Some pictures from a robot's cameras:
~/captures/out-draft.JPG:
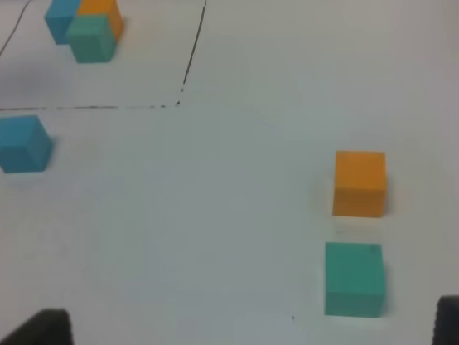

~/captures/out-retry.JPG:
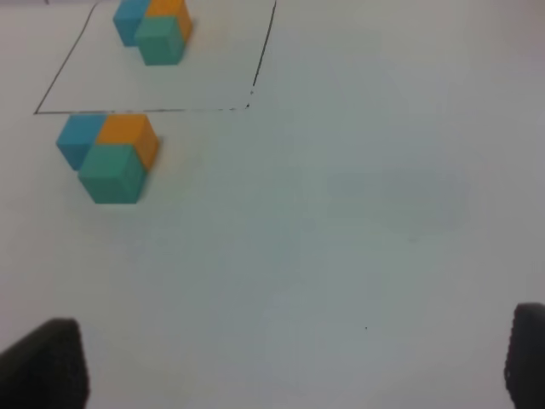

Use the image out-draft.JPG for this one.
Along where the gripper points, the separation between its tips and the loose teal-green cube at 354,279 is 20.6 centimeters.
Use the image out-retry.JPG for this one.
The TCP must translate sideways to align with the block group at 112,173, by 13.5 centimeters left.
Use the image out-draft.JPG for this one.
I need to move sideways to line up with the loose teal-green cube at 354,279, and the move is 9.0 centimeters right.
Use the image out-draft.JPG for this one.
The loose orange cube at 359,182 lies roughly 30.9 centimeters from the fingertips.
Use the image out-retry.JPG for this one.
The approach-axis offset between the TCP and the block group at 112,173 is 33.7 centimeters.
